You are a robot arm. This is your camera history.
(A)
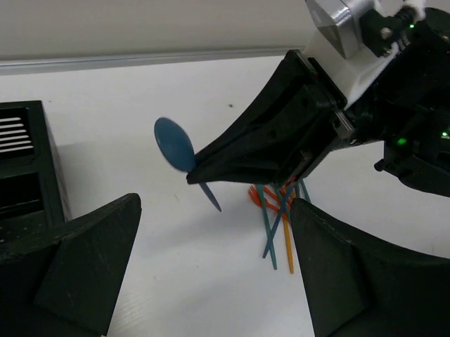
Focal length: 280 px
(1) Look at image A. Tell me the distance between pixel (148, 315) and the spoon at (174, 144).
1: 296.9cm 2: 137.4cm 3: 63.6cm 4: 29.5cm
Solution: 4
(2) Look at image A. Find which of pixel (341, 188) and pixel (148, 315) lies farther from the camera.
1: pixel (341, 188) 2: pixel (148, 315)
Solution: 1
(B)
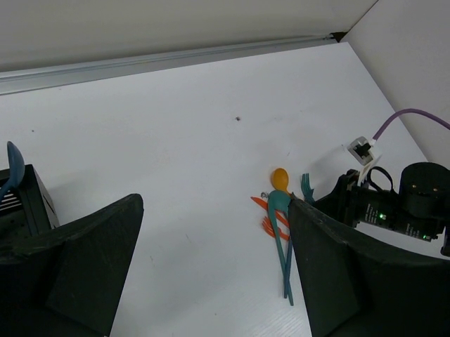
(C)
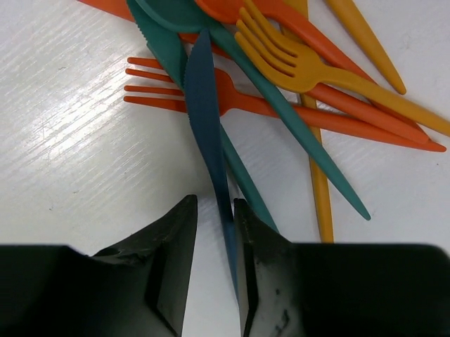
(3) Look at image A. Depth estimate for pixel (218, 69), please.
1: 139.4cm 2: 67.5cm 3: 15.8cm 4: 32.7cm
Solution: 2
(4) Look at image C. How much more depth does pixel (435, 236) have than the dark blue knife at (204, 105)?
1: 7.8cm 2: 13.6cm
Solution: 1
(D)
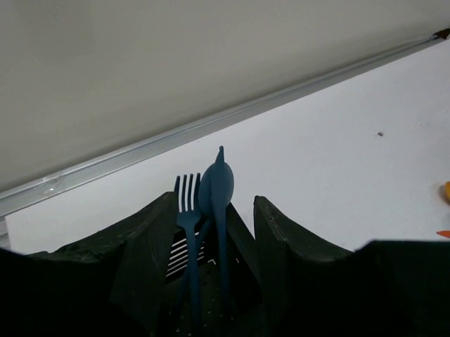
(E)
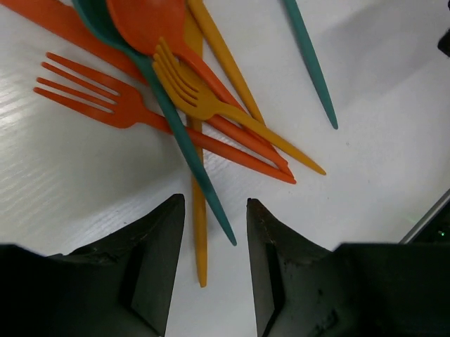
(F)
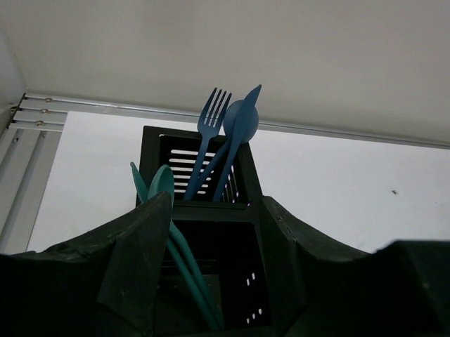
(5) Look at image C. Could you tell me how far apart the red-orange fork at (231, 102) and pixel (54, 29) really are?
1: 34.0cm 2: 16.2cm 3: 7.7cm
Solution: 3
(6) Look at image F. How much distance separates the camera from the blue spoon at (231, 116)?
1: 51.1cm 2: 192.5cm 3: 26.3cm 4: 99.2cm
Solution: 3
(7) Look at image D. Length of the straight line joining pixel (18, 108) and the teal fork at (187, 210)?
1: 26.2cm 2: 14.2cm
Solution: 1
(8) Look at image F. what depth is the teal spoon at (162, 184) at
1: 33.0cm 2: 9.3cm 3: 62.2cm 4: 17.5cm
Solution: 4
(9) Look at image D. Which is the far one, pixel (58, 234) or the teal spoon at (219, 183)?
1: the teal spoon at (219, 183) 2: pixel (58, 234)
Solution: 2
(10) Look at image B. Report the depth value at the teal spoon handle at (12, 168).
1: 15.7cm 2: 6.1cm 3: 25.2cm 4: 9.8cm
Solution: 3
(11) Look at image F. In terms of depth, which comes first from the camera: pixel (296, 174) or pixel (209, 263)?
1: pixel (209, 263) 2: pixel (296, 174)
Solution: 1
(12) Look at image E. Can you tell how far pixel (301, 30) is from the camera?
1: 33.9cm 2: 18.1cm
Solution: 2
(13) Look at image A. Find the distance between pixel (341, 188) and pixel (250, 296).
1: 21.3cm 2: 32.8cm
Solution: 2
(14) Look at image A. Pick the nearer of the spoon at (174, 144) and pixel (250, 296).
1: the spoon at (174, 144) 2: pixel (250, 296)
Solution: 1
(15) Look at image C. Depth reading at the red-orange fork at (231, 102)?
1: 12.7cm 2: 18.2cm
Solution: 1
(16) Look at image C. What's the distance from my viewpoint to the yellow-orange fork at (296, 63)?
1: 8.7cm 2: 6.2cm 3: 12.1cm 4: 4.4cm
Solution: 3
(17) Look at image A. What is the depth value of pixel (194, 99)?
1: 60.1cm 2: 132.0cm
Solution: 1
